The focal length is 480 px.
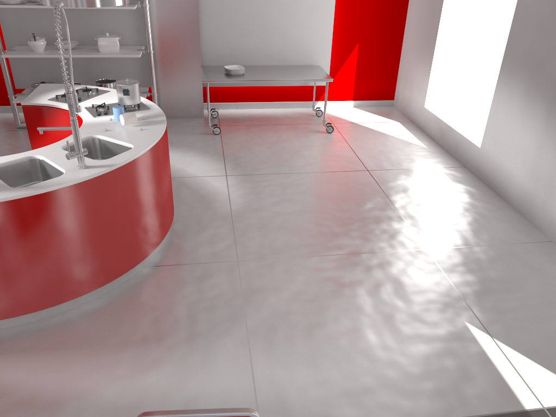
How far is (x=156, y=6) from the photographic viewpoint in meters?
5.71

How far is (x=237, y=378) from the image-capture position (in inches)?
104

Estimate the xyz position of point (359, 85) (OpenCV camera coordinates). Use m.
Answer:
(1.18, -1.78, 6.95)

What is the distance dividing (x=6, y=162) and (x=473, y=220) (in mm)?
3659

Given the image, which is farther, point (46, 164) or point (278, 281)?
point (278, 281)

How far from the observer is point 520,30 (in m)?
4.25

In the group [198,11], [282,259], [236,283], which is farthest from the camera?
[198,11]

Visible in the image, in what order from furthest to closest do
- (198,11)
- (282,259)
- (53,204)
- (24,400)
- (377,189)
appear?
1. (198,11)
2. (377,189)
3. (282,259)
4. (53,204)
5. (24,400)

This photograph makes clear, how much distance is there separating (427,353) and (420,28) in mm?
4689

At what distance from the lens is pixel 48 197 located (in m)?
2.68

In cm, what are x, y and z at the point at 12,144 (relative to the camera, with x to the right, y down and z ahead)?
(-301, -72, 545)

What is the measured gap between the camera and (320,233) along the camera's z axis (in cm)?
399

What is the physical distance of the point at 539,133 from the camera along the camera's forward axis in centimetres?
408

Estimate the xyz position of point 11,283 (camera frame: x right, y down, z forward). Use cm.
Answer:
(-154, 43, 278)

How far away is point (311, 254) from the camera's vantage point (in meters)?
3.72

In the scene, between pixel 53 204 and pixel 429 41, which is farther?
pixel 429 41

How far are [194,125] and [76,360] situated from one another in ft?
13.0

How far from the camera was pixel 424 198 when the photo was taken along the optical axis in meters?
4.59

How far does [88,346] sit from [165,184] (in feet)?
4.22

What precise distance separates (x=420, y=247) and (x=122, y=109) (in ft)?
8.30

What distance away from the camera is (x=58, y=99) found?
160 inches

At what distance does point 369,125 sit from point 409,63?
1063 mm

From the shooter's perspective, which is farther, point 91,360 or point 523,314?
point 523,314
